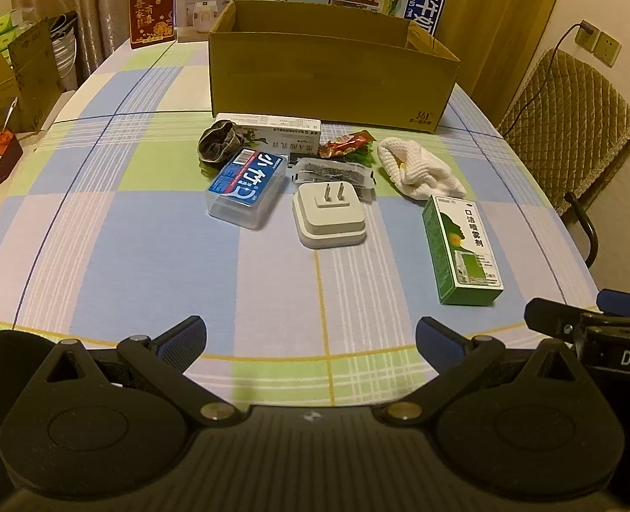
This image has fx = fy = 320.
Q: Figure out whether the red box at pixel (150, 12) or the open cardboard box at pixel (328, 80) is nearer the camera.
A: The open cardboard box sits closer.
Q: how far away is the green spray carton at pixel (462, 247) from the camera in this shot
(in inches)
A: I'd estimate 11.1 in.
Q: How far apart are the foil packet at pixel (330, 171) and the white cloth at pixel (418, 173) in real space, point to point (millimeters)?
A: It comes to 96 mm.
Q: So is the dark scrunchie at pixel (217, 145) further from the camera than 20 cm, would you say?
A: Yes
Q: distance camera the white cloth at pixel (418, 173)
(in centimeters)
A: Approximately 32.7 cm.
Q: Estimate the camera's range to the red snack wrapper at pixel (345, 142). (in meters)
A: Its depth is about 0.365 m.
